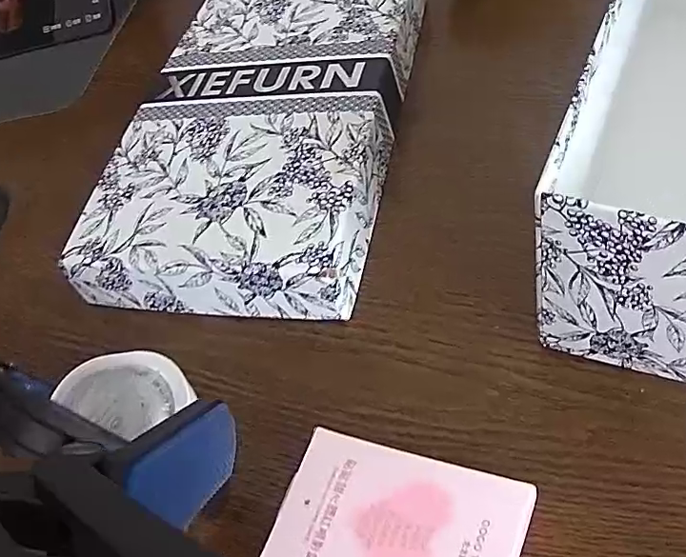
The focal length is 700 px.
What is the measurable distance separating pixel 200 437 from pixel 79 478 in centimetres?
3.3

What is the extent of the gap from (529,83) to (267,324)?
0.212 metres

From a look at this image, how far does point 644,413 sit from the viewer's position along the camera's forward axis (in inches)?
10.73

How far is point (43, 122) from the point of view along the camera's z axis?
513 millimetres

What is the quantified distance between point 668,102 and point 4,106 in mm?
507

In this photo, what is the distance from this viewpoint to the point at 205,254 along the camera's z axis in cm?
33.3

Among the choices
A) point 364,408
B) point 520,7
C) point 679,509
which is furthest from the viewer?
point 520,7

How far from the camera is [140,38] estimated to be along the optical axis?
55.0 centimetres

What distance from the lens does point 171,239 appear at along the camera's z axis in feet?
1.128

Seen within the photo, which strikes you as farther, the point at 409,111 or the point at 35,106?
the point at 35,106

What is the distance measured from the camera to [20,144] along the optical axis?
503 mm

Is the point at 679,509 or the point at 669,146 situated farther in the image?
the point at 669,146

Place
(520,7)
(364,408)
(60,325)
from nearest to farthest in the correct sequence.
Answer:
1. (364,408)
2. (60,325)
3. (520,7)

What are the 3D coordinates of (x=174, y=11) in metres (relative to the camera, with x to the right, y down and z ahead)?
(-0.148, -0.222, 0.563)

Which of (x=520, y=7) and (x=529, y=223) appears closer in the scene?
(x=529, y=223)

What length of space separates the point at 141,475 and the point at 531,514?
19.6 centimetres

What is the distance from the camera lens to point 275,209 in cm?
33.9

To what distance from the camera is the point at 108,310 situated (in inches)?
14.90

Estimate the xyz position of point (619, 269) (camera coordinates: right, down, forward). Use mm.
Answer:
(96, -2, 234)

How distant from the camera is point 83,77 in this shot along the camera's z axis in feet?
1.741

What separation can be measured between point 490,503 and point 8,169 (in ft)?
1.370

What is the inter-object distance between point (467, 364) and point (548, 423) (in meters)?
0.046

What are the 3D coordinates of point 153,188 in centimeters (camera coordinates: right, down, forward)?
(-10.2, -4.6, 36.9)
